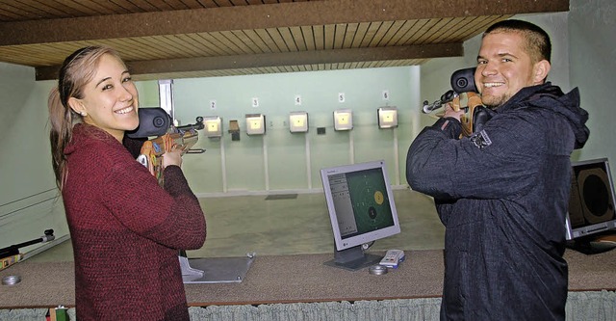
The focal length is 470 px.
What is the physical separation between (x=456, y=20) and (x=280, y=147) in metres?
4.99

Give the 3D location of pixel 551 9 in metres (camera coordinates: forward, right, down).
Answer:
(3.14, 1.64, -1.01)

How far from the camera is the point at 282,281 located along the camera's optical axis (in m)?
1.88

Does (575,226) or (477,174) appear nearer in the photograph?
(477,174)

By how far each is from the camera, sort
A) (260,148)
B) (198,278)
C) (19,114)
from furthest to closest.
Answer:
(260,148)
(19,114)
(198,278)

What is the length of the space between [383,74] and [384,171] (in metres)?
6.38

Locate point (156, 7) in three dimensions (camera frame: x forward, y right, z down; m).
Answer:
(3.29, -1.06, -1.07)

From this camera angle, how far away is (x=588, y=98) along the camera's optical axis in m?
2.92

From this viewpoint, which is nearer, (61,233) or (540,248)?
(540,248)

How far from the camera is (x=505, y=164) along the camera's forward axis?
1.03 meters

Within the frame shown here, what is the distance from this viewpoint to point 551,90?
110 centimetres

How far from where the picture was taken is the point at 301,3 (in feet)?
10.8

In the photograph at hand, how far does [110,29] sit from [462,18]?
264cm

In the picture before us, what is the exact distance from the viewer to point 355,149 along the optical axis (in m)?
8.22

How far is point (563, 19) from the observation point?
323 centimetres

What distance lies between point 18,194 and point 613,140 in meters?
4.96

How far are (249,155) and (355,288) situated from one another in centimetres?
664

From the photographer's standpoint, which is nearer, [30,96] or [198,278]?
[198,278]

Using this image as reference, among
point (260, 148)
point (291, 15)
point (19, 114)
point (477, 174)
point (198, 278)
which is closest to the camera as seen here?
point (477, 174)

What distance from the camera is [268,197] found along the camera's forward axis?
318 inches

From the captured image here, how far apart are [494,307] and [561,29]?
2.79m

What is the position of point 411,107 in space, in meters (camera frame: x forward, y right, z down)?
(8.26, 1.82, -0.93)

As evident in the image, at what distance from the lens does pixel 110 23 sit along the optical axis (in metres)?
3.42
